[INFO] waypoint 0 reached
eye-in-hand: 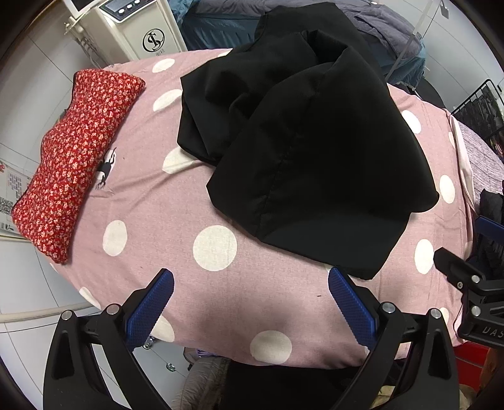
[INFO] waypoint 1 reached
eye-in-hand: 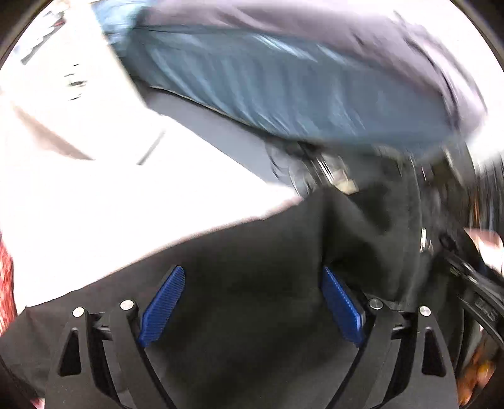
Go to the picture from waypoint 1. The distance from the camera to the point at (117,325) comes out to 0.05 meters.
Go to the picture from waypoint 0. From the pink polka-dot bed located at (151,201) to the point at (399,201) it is 0.39 meters.
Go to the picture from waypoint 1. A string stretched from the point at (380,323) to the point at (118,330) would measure 0.10 meters.
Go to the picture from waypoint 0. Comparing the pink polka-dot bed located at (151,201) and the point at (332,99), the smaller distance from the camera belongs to the point at (332,99).
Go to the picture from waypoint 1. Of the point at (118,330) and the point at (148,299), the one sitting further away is the point at (148,299).
